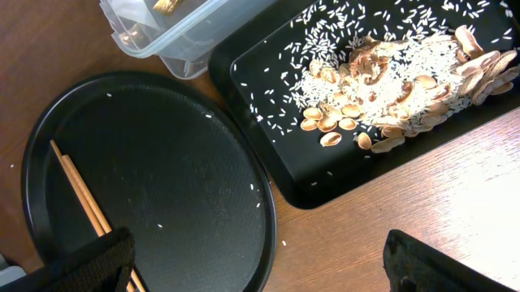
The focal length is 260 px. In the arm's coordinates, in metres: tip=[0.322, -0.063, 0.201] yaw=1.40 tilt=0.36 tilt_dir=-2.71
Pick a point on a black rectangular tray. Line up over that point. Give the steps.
Black rectangular tray: pixel (301, 163)
Spot straight below the gripper: (297, 152)
Error right in the image ≈ 0.004 m
Error up in the image ≈ -0.012 m
Image right, in the arm's axes = (cos(yaw), sin(yaw)) = (cos(1.40), sin(1.40)) = (0.170, 0.985)
Image up, in the arm's axes = (-sin(yaw), cos(yaw)) = (-0.985, 0.170)
Move = error right * image right + error up * image up = 0.004 * (0.170, 0.985) + (-0.012) * (-0.985, 0.170) = (0.013, 0.002) m
Goal = tip + move = (0.322, -0.063) + (0.013, 0.002) = (0.335, -0.061) m
Length of the move = sqrt(0.013^2 + 0.002^2) = 0.013 m
Lined up to begin with (within 0.02 m)? 0.013 < 0.02, so yes
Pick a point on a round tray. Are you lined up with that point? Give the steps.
Round tray: pixel (172, 173)
Spot straight below the gripper: (297, 152)
Error right in the image ≈ -0.155 m
Error up in the image ≈ -0.033 m
Image right, in the arm's axes = (cos(yaw), sin(yaw)) = (cos(1.40), sin(1.40)) = (0.170, 0.985)
Image up, in the arm's axes = (-sin(yaw), cos(yaw)) = (-0.985, 0.170)
Move = error right * image right + error up * image up = -0.155 * (0.170, 0.985) + (-0.033) * (-0.985, 0.170) = (0.006, -0.158) m
Goal = tip + move = (0.322, -0.063) + (0.006, -0.158) = (0.328, -0.221) m
Length of the move = sqrt(0.006^2 + (-0.158)^2) = 0.158 m
Lined up (within 0.02 m)? 0.158 >= 0.02, so no
